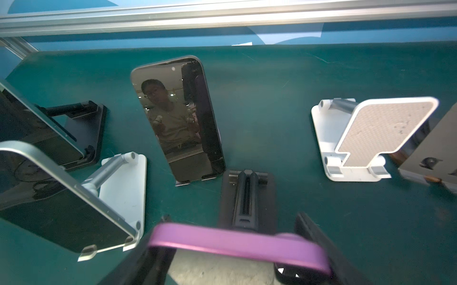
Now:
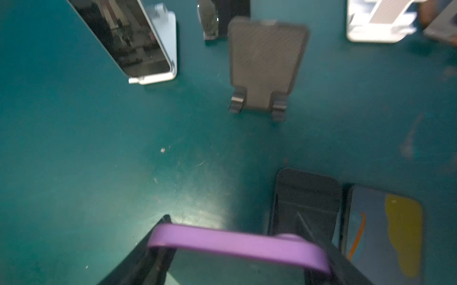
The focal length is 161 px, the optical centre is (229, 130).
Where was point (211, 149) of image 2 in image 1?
out of view
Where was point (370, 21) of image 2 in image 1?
[345, 165]
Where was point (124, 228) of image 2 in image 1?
out of view
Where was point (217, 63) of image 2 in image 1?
[192, 212]
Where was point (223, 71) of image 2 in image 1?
[200, 222]
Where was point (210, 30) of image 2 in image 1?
[183, 176]
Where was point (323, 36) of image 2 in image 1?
[301, 174]
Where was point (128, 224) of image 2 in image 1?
out of view
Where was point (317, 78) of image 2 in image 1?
hidden
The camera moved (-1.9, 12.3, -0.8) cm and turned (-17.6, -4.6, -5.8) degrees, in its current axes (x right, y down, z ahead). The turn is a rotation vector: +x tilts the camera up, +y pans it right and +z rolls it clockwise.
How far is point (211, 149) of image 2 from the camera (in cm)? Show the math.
Match in image 1: out of view, so can't triangulate
Estimated depth ~ 21.8 cm
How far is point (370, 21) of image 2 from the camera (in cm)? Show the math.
Match in image 1: (345, 165)
Lens distortion: small, but non-square pixels can throw off triangulation
Estimated depth ~ 20.0 cm
